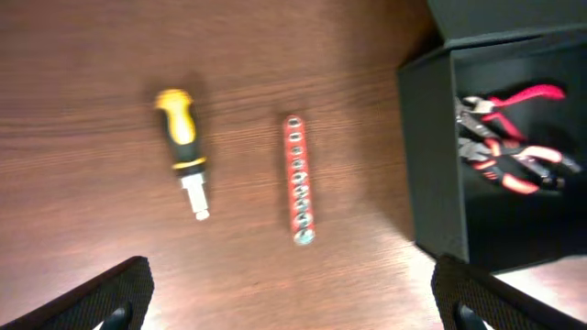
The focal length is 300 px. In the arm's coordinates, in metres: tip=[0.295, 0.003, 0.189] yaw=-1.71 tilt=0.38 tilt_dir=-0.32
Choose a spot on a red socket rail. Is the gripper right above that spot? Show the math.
Red socket rail: at (297, 179)
Where the gripper would land: (278, 182)
Error right in the image ≈ 0.018 m
Error up in the image ≈ 0.004 m
Image right, in the arm's axes = (cos(yaw), sin(yaw)) = (cos(-1.71), sin(-1.71)) = (-0.139, -0.990)
Image up, in the arm's axes = (-sin(yaw), cos(yaw)) = (0.990, -0.139)
Move = error right × image right + error up × image up = 0.018 × (-0.139, -0.990) + 0.004 × (0.990, -0.139) = (0.001, -0.018) m
New position = tip + move = (0.295, 0.003) + (0.001, -0.018) = (0.296, -0.015) m
Length of the move = √(0.001² + (-0.018)²) = 0.018 m
Lined up (within 0.02 m)? 0.018 < 0.02, so yes
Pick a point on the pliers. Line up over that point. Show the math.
Pliers: at (509, 127)
Where the gripper would land: (278, 182)
Error right in the image ≈ 0.229 m
Error up in the image ≈ 0.057 m
Image right, in the arm's axes = (cos(yaw), sin(yaw)) = (cos(-1.71), sin(-1.71)) = (-0.139, -0.990)
Image up, in the arm's axes = (-sin(yaw), cos(yaw)) = (0.990, -0.139)
Move = error right × image right + error up × image up = 0.229 × (-0.139, -0.990) + 0.057 × (0.990, -0.139) = (0.025, -0.235) m
New position = tip + move = (0.295, 0.003) + (0.025, -0.235) = (0.320, -0.232) m
Length of the move = √(0.025² + (-0.235)²) = 0.236 m
Lined up before moving (within 0.02 m)? 0.236 ≥ 0.02, so no
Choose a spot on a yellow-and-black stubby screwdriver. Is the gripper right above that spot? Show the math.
Yellow-and-black stubby screwdriver: at (183, 146)
Where the gripper would land: (278, 182)
Error right in the image ≈ -0.081 m
Error up in the image ≈ 0.035 m
Image right, in the arm's axes = (cos(yaw), sin(yaw)) = (cos(-1.71), sin(-1.71)) = (-0.139, -0.990)
Image up, in the arm's axes = (-sin(yaw), cos(yaw)) = (0.990, -0.139)
Move = error right × image right + error up × image up = -0.081 × (-0.139, -0.990) + 0.035 × (0.990, -0.139) = (0.046, 0.075) m
New position = tip + move = (0.295, 0.003) + (0.046, 0.075) = (0.341, 0.078) m
Length of the move = √(0.046² + 0.075²) = 0.088 m
Lined up (within 0.02 m)? 0.088 ≥ 0.02, so no
